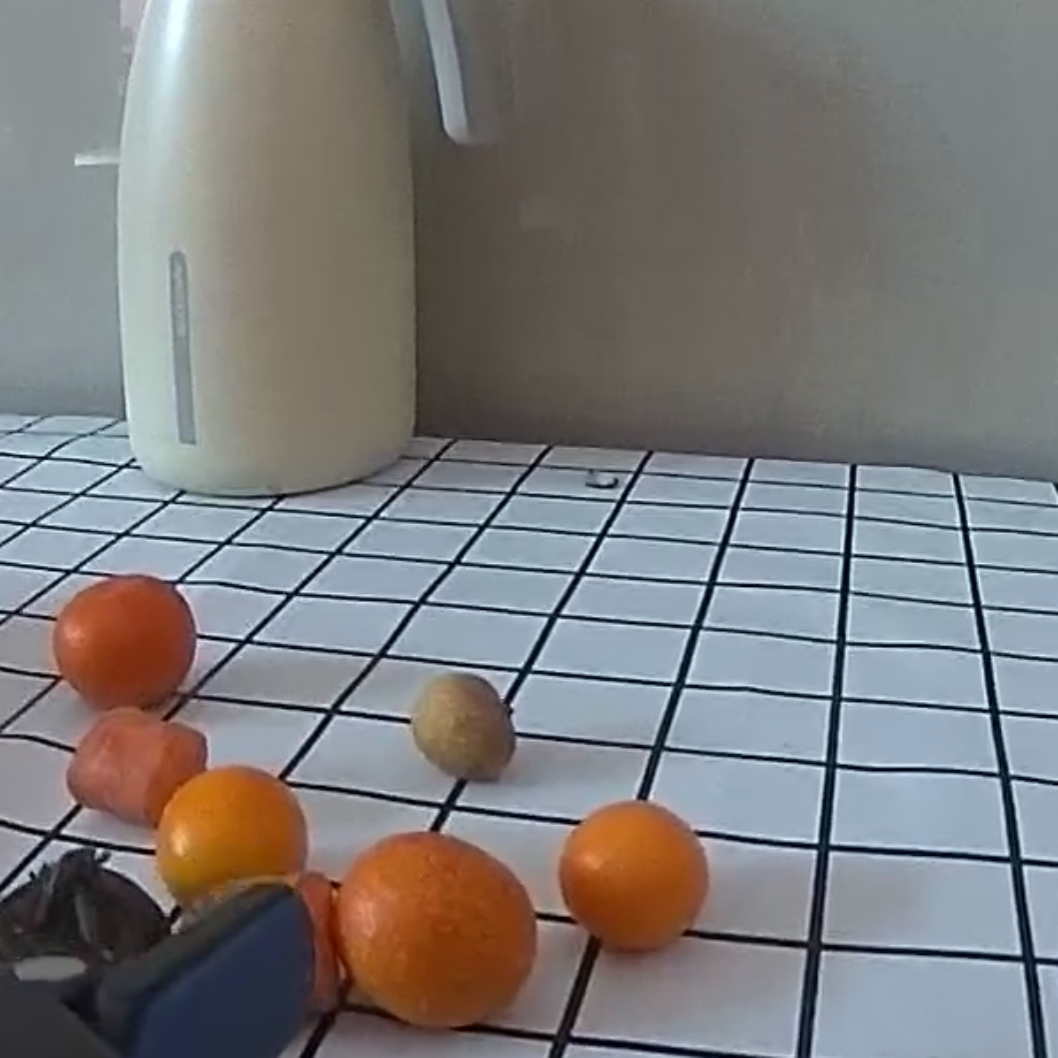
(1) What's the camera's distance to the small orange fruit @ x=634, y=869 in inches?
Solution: 10.7
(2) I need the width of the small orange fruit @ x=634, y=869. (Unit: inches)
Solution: 1.2
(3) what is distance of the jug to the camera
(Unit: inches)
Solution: 19.5
